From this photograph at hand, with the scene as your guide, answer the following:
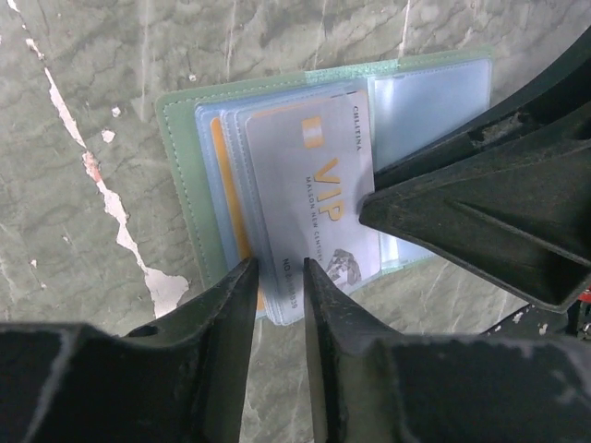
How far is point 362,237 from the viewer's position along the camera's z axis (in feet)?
0.539

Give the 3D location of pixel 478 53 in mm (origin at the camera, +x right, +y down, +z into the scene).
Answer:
(91, -84, 177)

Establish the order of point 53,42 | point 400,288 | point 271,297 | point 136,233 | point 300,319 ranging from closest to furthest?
point 53,42 → point 136,233 → point 271,297 → point 300,319 → point 400,288

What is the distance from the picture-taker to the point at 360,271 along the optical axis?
16.9 centimetres

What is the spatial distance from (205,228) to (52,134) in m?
0.062

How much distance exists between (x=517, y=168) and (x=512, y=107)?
34mm

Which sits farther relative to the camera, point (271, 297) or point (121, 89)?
point (271, 297)

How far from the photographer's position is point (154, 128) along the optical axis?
0.129 metres

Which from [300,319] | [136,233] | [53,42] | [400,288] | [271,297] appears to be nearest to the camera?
[53,42]

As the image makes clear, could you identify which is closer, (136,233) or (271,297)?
(136,233)

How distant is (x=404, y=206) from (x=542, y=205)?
0.046 m

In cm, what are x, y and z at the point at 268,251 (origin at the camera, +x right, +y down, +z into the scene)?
(-1.1, 1.1, 14.9)

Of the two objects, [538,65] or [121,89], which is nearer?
[121,89]

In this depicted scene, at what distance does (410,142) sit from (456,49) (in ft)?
0.165

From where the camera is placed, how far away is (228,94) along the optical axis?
136 millimetres

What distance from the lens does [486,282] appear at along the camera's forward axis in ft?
0.776

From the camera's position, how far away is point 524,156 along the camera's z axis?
0.110 metres

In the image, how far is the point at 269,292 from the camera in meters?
0.157

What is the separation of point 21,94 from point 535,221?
0.567 feet

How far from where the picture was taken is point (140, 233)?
13.9 centimetres

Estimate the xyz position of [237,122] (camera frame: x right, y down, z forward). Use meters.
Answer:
(-0.020, -0.036, 0.130)

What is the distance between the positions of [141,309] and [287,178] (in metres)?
0.080

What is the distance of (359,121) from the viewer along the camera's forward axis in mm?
147
